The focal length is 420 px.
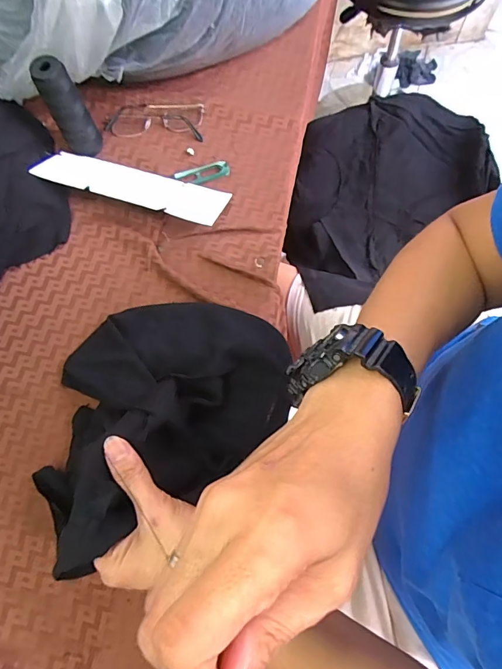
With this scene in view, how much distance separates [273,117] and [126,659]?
0.61 metres

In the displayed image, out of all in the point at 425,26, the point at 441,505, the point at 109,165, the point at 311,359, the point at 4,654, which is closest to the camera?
the point at 311,359

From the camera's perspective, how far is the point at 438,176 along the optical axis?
655 millimetres

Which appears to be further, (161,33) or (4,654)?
(161,33)

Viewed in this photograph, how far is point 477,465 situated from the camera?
275mm

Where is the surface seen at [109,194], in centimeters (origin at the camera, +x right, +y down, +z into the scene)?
(-16.4, -16.2, 48.1)

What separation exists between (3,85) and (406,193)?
1.826 ft

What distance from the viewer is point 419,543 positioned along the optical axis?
1.097ft

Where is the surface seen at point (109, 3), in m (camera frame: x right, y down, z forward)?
(-0.134, -0.315, 0.395)

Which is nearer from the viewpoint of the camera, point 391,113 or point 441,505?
point 441,505

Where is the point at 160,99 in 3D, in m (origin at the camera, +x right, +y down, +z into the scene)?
(-0.120, -0.312, 0.550)

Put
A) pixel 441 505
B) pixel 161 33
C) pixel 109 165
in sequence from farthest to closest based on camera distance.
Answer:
pixel 109 165, pixel 161 33, pixel 441 505

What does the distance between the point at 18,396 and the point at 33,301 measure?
11.1 centimetres

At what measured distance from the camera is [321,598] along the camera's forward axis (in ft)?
0.53

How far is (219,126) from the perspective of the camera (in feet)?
1.79

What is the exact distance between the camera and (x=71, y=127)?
1.614 ft

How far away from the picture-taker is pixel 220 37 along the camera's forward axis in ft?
1.65

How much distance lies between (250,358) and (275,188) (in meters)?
0.23

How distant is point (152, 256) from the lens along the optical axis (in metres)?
0.48

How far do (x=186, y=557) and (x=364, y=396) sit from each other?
0.358 feet

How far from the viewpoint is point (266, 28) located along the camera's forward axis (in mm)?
548

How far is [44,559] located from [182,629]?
1.118 ft
